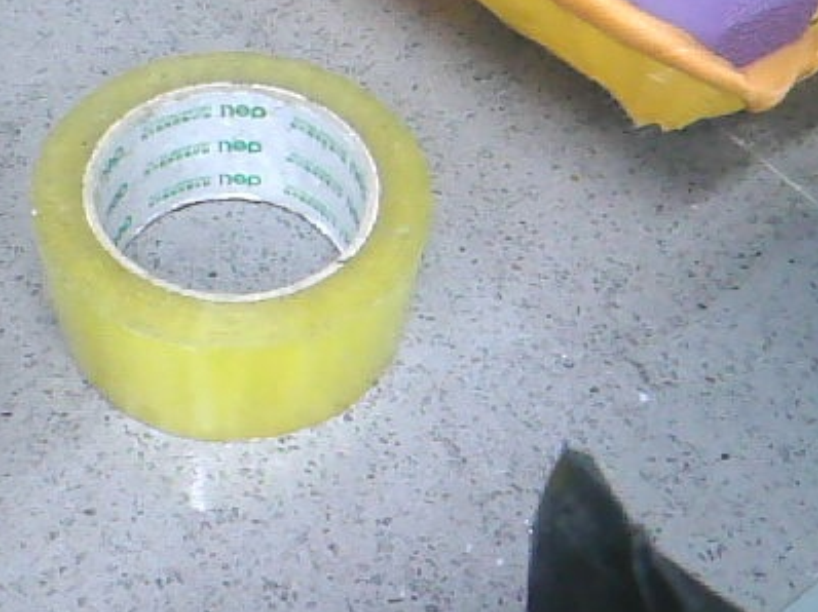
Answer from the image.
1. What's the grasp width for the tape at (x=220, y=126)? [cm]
The tape at (x=220, y=126): about 10.1 centimeters.
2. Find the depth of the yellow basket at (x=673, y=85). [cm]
That's 30.6 centimeters.
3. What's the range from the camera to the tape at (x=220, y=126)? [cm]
Approximately 31.4 centimeters.
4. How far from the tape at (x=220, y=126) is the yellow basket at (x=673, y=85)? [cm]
Close to 13.8 centimeters.
